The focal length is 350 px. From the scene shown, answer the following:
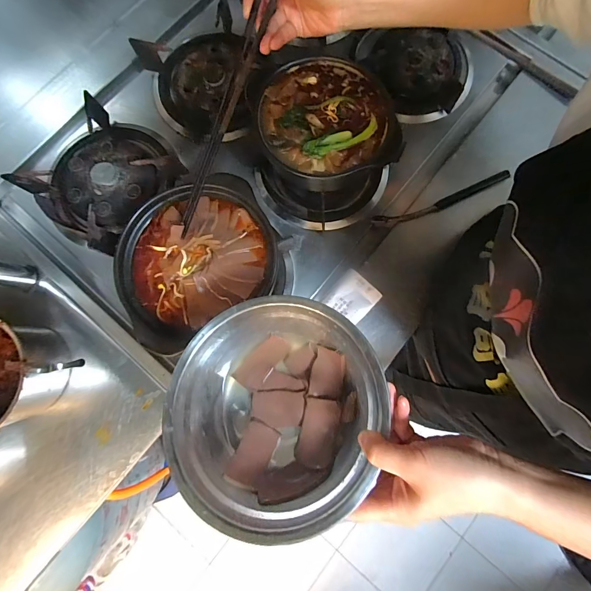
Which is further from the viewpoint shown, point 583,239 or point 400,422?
point 400,422

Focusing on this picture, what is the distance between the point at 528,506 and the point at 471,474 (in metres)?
0.043

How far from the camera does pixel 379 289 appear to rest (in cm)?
53.3

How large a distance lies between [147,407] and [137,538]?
101.8 cm

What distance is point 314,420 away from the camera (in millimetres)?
352

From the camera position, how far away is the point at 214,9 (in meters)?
0.602

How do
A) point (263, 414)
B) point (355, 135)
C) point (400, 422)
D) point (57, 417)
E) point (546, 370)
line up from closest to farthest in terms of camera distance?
point (546, 370) < point (400, 422) < point (263, 414) < point (355, 135) < point (57, 417)

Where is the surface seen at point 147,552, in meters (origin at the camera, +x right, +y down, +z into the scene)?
(-0.494, 0.856, 1.305)

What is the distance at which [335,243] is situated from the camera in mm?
545

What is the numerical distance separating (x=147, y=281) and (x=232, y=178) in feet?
0.559

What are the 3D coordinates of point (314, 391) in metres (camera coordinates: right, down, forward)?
(0.020, 0.092, 0.355)

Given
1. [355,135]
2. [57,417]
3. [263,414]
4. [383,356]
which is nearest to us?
[263,414]

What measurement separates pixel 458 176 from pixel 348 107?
23.8 cm

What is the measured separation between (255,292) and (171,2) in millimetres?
620

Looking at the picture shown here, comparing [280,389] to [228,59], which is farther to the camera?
[228,59]

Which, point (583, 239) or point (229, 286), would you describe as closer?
point (583, 239)

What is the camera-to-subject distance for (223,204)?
0.452m

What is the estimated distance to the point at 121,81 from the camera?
60.6 cm

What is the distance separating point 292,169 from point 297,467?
32.3 cm

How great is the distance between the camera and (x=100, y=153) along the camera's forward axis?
555 mm

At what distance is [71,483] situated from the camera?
0.541 meters

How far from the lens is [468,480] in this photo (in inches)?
10.18

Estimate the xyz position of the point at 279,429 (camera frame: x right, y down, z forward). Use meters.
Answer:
(-0.014, 0.131, 0.366)
